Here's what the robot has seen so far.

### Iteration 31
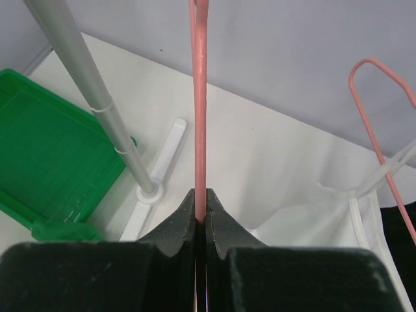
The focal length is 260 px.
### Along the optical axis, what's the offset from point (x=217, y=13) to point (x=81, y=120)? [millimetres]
90 mm

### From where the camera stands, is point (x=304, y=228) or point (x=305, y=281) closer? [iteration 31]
point (x=305, y=281)


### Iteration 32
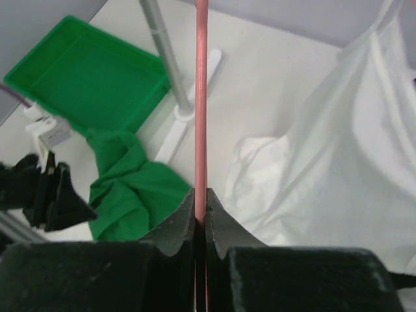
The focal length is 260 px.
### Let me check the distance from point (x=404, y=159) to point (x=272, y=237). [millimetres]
236 mm

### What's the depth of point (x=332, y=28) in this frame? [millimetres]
589 mm


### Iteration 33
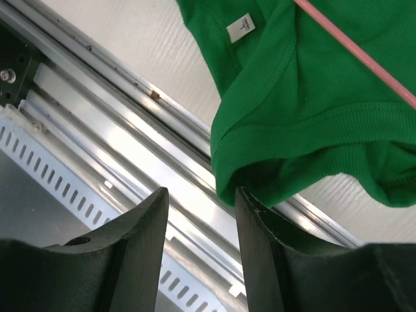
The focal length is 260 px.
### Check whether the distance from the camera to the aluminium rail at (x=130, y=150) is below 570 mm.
yes

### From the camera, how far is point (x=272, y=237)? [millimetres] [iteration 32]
415 mm

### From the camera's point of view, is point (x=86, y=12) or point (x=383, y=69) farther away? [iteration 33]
point (x=86, y=12)

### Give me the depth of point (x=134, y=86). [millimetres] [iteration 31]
652 mm

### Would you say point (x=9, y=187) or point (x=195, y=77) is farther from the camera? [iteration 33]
point (x=9, y=187)

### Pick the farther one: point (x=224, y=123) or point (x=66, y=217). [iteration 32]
point (x=224, y=123)

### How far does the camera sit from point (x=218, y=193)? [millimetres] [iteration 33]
171 mm

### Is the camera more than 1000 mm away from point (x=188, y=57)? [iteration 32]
no

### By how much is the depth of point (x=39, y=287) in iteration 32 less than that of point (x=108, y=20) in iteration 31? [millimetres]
608 mm

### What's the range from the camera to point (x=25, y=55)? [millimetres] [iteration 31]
692 mm

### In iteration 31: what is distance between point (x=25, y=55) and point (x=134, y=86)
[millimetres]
331 mm

